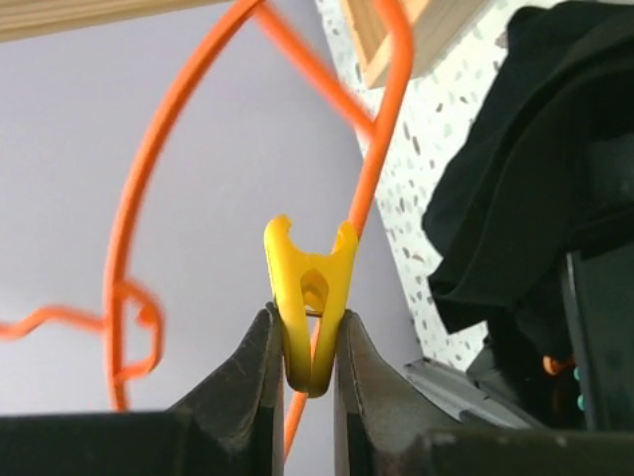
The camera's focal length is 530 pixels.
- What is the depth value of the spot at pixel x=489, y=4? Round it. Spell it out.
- thirty-six centimetres
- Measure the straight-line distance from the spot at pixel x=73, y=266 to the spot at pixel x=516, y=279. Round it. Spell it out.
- sixty-six centimetres
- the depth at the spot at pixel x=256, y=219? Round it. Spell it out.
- seventy-nine centimetres
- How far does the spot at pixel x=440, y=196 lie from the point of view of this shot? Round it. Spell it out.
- thirty-six centimetres
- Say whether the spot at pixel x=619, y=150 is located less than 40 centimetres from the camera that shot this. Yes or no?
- yes
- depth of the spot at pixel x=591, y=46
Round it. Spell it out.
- nineteen centimetres
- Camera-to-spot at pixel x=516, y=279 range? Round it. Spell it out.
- twenty-five centimetres
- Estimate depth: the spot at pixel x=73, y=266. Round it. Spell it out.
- seventy-four centimetres
